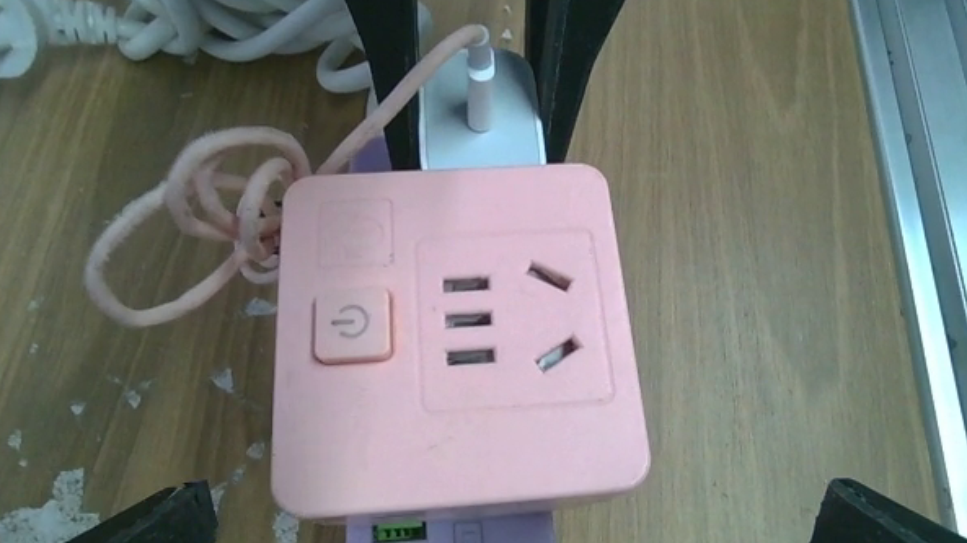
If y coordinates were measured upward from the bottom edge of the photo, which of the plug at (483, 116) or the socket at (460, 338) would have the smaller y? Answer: the socket
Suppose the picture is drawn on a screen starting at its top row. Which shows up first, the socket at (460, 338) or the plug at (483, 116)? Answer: the plug
